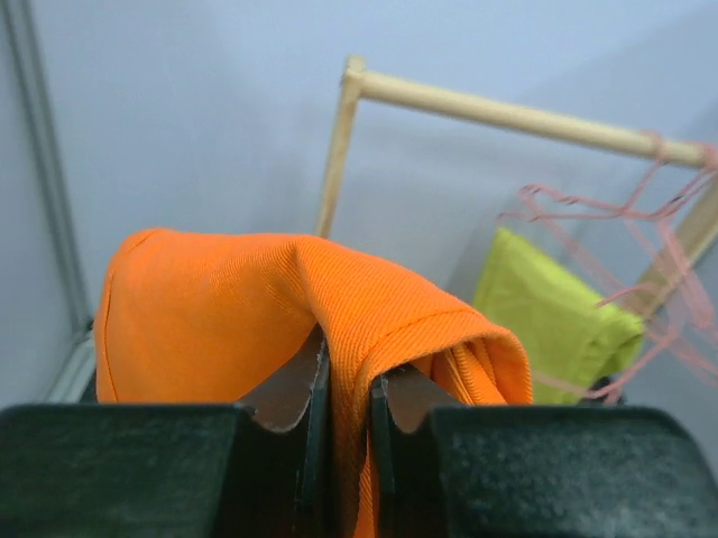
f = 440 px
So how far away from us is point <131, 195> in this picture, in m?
Estimated at 0.714 meters.
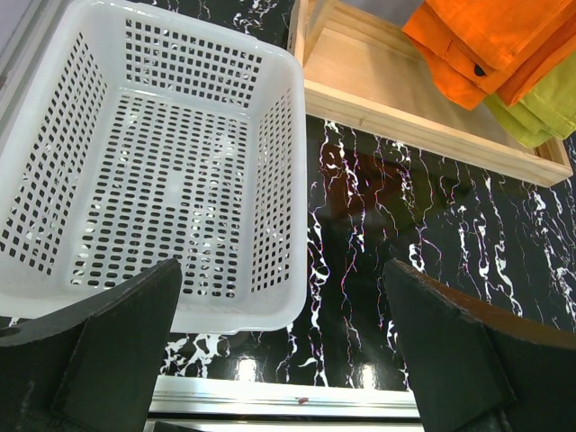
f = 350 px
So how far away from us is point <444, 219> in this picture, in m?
Estimated at 0.571 meters.
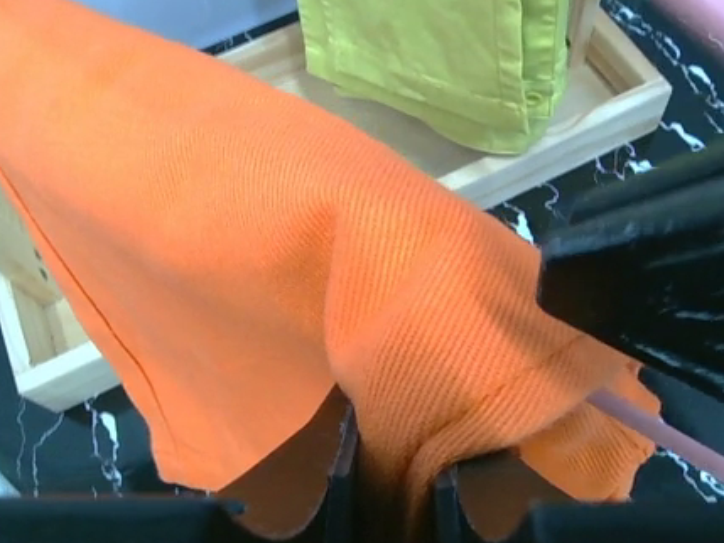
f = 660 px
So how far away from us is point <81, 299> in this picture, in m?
Estimated at 0.233 meters.
